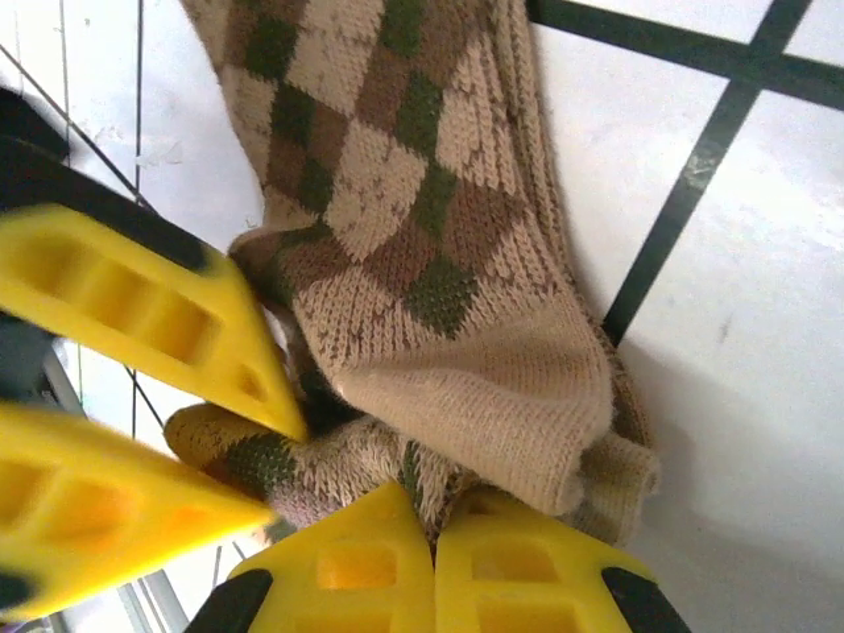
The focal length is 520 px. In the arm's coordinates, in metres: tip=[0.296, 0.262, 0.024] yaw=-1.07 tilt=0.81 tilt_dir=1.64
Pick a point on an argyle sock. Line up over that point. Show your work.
Argyle sock: at (409, 238)
Spot straight below the gripper: (488, 482)
Error right in the picture ≈ -0.008 m
Error up in the picture ≈ 0.049 m
Picture right, in the arm's axes = (cos(yaw), sin(yaw)) = (cos(-1.07), sin(-1.07)) = (0.480, -0.877)
Picture up, in the arm's axes = (-sin(yaw), cos(yaw)) = (0.877, 0.480)
Move = error right × picture right + error up × picture up = -0.008 × (0.480, -0.877) + 0.049 × (0.877, 0.480) = (0.039, 0.031) m
Goal = tip + move = (0.296, 0.262) + (0.039, 0.031) = (0.335, 0.293) m
Distance to move = √(0.039² + 0.031²) = 0.050 m
Lined up already (within 0.02 m)? 0.050 ≥ 0.02, so no
